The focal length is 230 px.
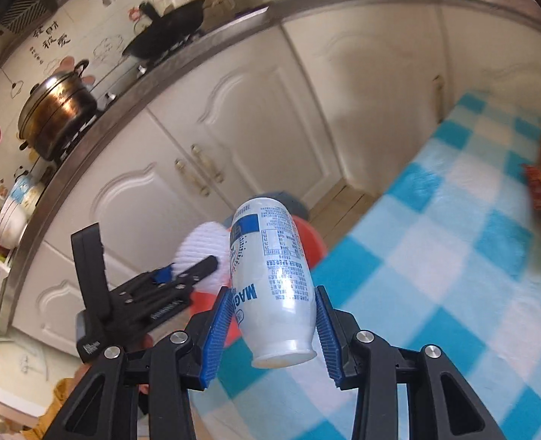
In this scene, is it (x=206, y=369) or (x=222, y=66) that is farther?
(x=222, y=66)

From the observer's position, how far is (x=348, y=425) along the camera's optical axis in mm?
103

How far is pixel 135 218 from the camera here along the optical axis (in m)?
0.51

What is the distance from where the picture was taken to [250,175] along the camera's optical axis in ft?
2.16

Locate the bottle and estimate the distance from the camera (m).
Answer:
[269,271], 0.102 m

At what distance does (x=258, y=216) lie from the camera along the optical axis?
12.6 cm

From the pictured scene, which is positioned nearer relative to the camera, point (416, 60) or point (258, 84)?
point (416, 60)

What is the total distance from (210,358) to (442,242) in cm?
18.3

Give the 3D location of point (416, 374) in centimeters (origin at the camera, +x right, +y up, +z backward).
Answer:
(5.0, -5.2, -5.5)

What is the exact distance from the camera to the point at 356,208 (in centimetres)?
90.8

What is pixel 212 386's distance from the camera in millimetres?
159

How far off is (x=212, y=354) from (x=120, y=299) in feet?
0.53

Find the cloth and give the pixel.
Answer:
(443, 268)

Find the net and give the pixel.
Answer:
[198,244]

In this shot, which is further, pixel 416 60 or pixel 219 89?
pixel 219 89

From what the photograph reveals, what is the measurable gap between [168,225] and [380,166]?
65.0 cm

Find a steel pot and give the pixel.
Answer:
(59, 112)

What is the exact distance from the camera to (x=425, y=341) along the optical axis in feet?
0.38

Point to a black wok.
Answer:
[168,33]

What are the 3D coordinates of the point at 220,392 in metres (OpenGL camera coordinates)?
(-0.044, -0.144, -0.153)

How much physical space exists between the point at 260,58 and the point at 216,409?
67.8cm

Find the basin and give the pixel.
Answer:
(307,241)

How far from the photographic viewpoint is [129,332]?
5.70 inches
